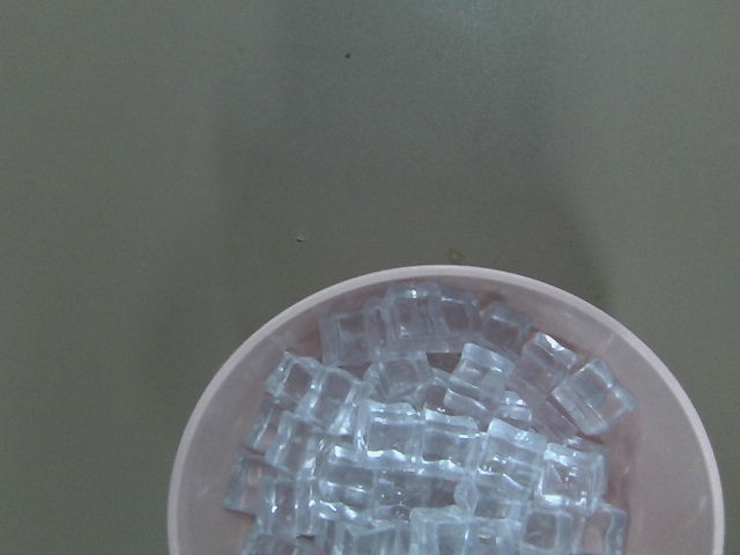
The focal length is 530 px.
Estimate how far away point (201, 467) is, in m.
0.21
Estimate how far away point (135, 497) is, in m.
0.30
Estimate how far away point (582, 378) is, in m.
0.23
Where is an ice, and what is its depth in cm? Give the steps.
Position in the image: (592, 398)
Edges: (574, 373), (614, 423)
Span in the image = √((614 − 574)² + (423 − 373)²) = 64 px
Actual span ≈ 2.6 cm
Distance from the camera = focal length × actual span ÷ span in the image = 530 × 2.6 ÷ 64 = 21.5 cm
